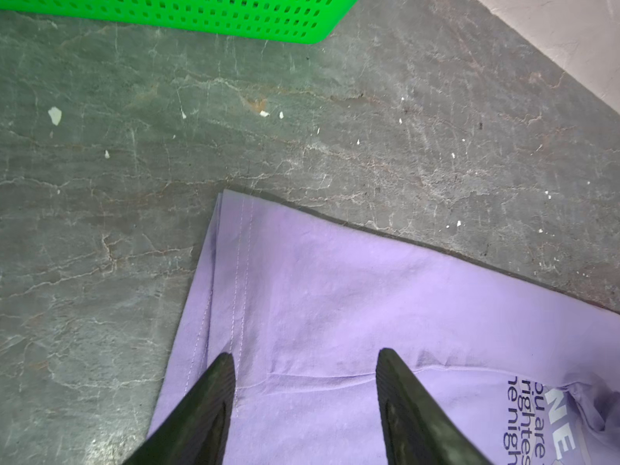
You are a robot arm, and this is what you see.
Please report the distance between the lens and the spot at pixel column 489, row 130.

approximately 12.1 inches

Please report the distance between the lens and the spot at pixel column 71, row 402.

approximately 5.6 inches

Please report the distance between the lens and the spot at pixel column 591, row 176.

approximately 15.1 inches

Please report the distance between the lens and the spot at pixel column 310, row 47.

approximately 8.9 inches

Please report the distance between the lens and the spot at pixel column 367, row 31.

approximately 10.0 inches

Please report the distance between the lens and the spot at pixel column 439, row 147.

approximately 10.7 inches

